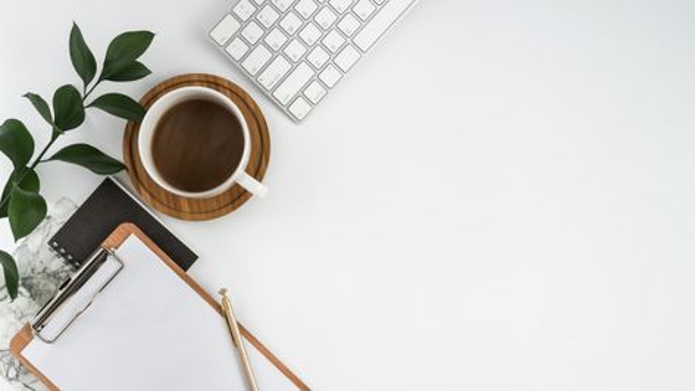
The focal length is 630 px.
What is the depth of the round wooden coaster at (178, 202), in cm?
70.6
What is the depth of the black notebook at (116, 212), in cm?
71.4
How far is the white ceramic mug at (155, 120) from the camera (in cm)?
64.6
